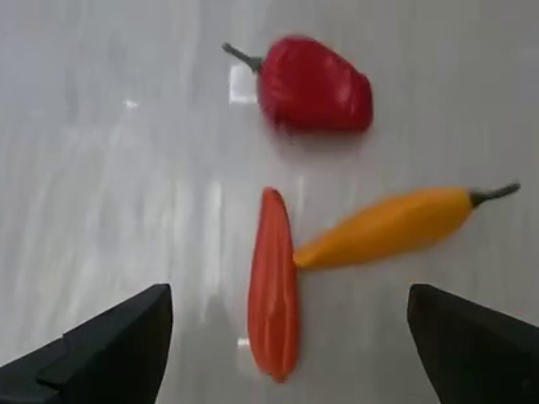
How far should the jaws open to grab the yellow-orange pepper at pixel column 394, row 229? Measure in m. ~0.018 m
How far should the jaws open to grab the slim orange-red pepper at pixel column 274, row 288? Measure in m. ~0.015 m
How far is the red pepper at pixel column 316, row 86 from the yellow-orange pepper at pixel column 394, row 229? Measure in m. ~0.048 m
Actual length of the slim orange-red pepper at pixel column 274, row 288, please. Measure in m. ~0.059 m
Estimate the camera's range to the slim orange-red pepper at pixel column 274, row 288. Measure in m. ~0.126 m
